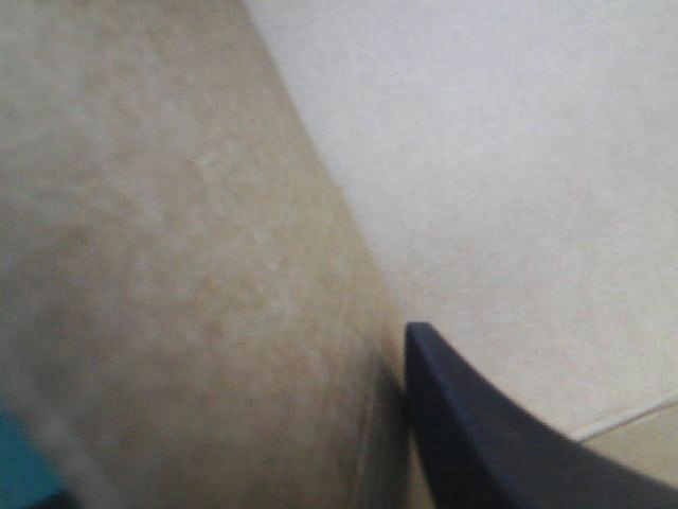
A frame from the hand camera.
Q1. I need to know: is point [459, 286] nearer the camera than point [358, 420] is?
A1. No.

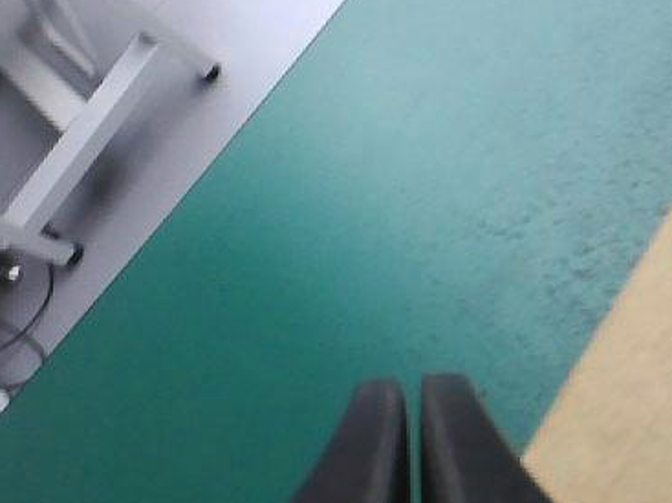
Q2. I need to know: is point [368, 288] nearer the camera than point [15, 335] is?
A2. Yes.

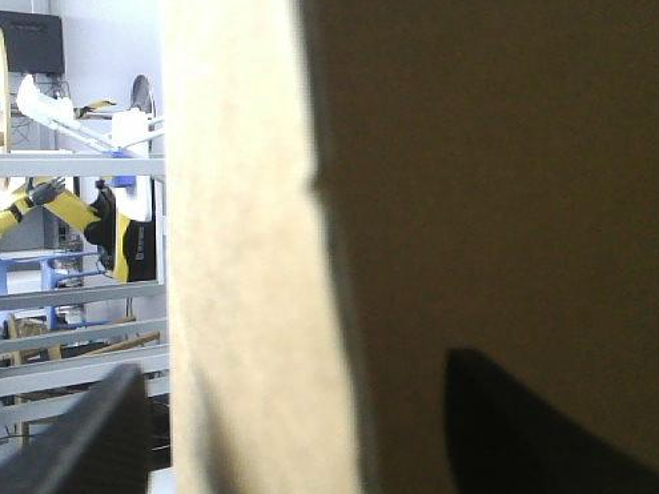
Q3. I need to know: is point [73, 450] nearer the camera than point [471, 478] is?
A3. Yes.

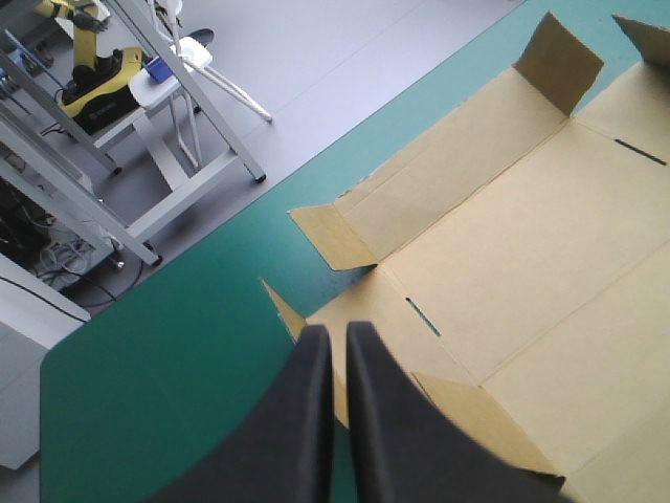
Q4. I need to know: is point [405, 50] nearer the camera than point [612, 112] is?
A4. No.

